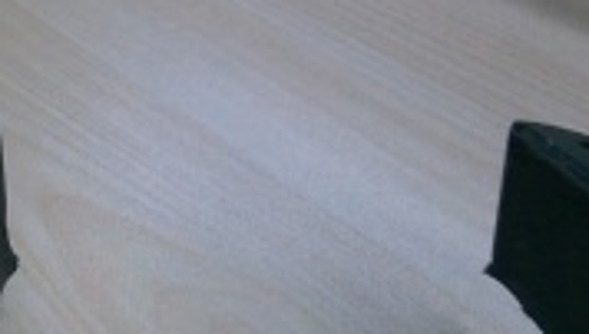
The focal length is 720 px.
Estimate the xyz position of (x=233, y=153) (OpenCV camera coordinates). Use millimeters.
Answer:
(-15, -3, 166)

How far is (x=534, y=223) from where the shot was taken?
101 millimetres

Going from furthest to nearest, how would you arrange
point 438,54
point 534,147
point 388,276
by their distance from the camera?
1. point 438,54
2. point 388,276
3. point 534,147

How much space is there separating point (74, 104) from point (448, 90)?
0.296 feet

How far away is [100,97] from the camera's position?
177 mm

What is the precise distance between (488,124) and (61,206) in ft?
0.322

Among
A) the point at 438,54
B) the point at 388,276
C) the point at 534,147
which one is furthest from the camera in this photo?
the point at 438,54

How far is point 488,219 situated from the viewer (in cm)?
15.4

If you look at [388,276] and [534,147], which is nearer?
[534,147]

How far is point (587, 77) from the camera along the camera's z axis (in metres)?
0.166

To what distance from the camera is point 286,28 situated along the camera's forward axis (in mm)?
180

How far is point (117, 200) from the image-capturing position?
16.4 cm

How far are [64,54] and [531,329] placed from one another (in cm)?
12.7

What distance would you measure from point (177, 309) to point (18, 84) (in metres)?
0.076

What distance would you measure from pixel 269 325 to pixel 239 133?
4.5 centimetres

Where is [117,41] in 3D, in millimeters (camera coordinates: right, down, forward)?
(-47, -33, 184)

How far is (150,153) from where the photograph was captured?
168 millimetres

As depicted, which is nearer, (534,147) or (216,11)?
(534,147)

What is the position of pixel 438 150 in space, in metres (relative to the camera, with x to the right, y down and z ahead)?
(0.030, -0.004, 0.162)

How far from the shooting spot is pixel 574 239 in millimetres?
93

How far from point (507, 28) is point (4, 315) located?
132 mm

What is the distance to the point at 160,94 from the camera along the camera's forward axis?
0.175 meters

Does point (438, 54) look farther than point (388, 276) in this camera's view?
Yes
